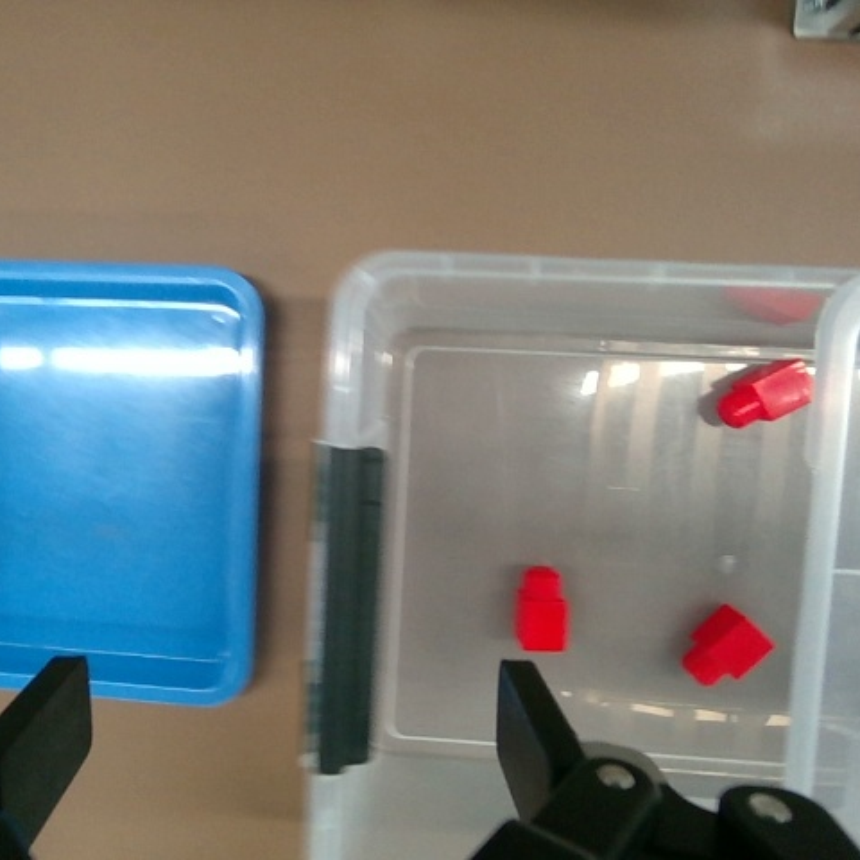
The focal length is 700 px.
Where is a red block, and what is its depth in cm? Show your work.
Position in the image: (541, 608)
Edges: (541, 567), (541, 651)
Size in the image = 651 - 567 = 84 px
Actual size ≈ 6.0 cm
Distance from the camera = focal length · actual size / size in the image = 700 · 6.0 / 84 = 50.0 cm
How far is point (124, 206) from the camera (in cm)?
53.4
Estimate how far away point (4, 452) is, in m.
0.55
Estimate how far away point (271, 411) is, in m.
0.54
